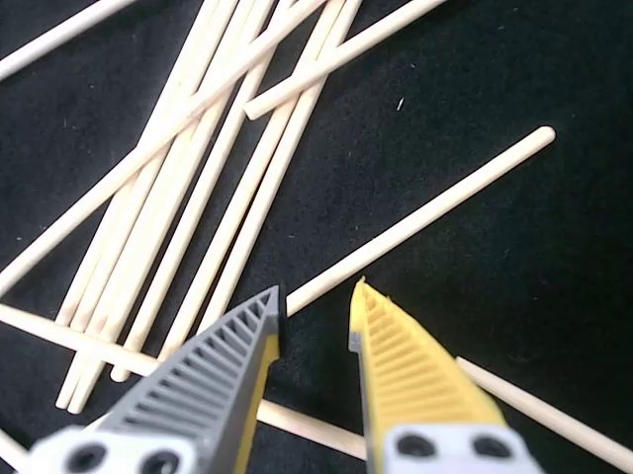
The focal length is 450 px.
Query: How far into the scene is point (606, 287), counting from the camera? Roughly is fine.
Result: 134 millimetres
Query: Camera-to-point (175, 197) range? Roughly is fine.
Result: 157 millimetres
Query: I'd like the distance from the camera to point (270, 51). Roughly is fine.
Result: 164 millimetres
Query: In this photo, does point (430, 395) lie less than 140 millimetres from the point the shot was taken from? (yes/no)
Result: Yes
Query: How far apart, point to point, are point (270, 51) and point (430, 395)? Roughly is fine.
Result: 129 millimetres
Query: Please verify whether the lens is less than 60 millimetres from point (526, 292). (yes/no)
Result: No
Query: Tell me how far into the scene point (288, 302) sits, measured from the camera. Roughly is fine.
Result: 146 millimetres
